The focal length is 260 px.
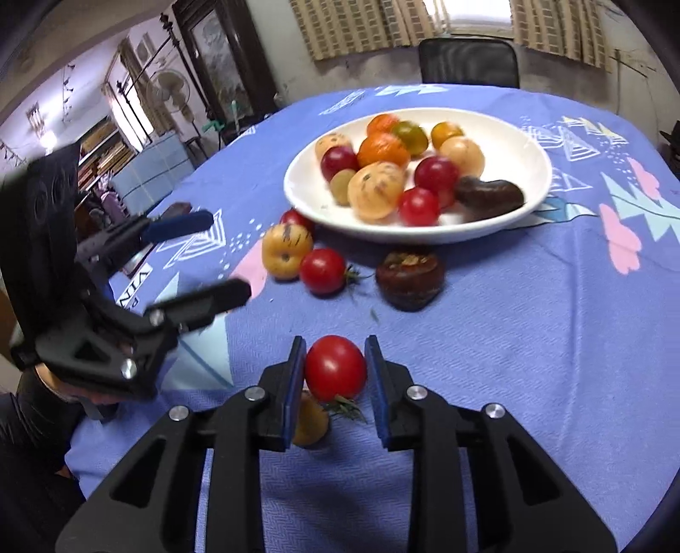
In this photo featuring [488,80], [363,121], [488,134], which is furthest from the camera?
[488,80]

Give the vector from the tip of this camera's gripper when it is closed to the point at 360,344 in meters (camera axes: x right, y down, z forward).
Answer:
(0.012, 0.002, 0.017)

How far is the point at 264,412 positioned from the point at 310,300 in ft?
0.362

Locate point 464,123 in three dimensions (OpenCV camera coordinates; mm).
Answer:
(155, -188, 250)

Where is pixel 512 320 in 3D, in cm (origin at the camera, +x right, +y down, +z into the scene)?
(9.9, 2.4, 12.3)

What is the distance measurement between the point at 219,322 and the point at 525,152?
12.45 inches

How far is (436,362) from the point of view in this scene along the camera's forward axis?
0.125 m

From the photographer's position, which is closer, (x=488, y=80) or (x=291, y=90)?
(x=488, y=80)

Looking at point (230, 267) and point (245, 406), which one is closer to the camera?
point (245, 406)

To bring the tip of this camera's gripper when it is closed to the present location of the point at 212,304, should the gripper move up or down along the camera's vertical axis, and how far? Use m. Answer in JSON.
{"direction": "up", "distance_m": 0.024}

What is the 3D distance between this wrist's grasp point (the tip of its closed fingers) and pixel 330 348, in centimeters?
2.1

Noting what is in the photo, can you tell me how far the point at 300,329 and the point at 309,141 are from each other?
0.332 metres

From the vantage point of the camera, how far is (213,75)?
1251 millimetres

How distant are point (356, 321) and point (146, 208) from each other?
1.127m

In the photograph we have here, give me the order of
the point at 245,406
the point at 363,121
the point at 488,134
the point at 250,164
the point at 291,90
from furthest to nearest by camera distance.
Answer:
the point at 291,90 → the point at 250,164 → the point at 363,121 → the point at 488,134 → the point at 245,406

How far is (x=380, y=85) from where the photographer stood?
1.116m

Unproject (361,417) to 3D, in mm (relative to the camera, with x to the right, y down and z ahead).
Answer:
(12, 67, 113)

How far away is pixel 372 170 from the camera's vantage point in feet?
0.596

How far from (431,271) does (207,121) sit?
2276 millimetres

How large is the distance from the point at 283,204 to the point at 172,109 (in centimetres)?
228.1

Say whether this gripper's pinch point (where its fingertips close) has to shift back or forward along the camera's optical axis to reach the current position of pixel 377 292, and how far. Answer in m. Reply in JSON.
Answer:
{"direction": "forward", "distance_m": 0.037}

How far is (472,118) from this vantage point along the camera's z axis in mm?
241

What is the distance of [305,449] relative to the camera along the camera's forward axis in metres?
0.111

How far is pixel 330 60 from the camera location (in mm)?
1102

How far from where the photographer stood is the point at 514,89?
34.5 centimetres

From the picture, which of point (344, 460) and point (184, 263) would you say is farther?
point (184, 263)

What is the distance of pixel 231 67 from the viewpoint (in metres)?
1.155
